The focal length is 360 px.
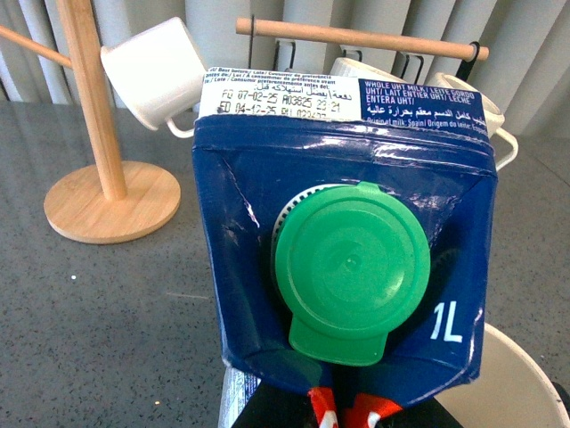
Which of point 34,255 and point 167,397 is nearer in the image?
point 167,397

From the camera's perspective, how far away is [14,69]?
0.480m

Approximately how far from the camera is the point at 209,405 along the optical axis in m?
0.231

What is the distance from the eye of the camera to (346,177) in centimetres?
7.5

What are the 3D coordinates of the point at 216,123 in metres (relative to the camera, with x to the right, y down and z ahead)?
(-0.015, -0.020, 0.076)

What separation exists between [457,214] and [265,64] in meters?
0.490

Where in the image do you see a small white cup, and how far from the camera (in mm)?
[155, 71], 270 mm

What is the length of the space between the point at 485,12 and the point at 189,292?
53.7 centimetres

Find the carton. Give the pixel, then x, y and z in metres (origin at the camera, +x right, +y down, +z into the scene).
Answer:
(344, 134), at (0.013, -0.018, 0.076)

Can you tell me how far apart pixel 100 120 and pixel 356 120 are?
289mm

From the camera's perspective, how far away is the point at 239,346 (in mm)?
67

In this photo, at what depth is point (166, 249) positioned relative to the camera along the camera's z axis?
33.1 centimetres

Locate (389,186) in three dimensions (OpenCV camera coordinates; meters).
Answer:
(0.022, -0.007, 0.075)

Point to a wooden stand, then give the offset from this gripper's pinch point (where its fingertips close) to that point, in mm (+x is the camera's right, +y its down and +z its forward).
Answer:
(93,117), offset (-170, -107, 195)

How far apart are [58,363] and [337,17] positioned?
1.671ft

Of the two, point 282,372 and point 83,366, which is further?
point 83,366

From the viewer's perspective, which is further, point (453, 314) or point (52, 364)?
point (52, 364)

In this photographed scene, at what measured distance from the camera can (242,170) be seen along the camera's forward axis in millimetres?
74

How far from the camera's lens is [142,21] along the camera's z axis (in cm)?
45.6

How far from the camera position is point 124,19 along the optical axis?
1.465 ft
